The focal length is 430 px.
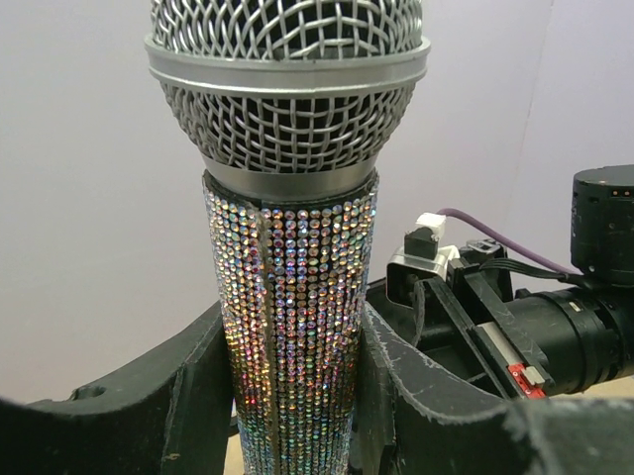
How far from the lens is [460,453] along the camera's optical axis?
0.158 feet

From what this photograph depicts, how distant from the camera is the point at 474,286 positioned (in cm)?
25.3

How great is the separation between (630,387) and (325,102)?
0.698 meters

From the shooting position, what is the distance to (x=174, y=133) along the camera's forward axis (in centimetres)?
44.1

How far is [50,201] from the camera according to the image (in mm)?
400

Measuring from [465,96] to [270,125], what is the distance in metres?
0.644

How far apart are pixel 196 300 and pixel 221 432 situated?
418 millimetres

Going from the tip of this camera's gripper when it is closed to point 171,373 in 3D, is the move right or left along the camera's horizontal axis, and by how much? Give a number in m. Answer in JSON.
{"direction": "left", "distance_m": 0.021}

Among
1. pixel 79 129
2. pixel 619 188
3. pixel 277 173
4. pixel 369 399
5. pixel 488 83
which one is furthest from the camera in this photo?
pixel 488 83

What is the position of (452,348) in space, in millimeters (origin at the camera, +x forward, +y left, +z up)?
(233, -74, -61)

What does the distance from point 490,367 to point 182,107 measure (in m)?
0.192

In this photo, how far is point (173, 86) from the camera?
0.072 meters

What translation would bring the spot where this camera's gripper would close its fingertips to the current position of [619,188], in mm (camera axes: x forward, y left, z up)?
(105, -190, 55)

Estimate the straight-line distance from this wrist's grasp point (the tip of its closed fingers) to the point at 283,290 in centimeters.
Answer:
5.9

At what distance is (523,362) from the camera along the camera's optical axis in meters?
0.202

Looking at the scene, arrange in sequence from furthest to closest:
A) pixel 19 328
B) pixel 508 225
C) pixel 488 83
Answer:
pixel 508 225 → pixel 488 83 → pixel 19 328

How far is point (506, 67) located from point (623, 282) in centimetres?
50.7

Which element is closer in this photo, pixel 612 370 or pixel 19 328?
pixel 612 370

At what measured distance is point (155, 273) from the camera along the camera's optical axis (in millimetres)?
482

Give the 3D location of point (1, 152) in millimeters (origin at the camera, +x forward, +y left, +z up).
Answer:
(368, 275, 74)

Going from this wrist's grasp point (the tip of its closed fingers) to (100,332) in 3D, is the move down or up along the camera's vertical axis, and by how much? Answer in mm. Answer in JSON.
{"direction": "down", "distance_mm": 80}

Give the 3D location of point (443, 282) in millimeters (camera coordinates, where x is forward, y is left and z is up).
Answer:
(267, -80, -28)

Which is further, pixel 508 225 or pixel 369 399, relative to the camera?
pixel 508 225

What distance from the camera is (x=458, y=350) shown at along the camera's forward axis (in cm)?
22.9

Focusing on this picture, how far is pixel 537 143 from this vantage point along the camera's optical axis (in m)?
0.717

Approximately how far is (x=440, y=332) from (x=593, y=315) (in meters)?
0.105

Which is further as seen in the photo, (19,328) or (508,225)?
(508,225)
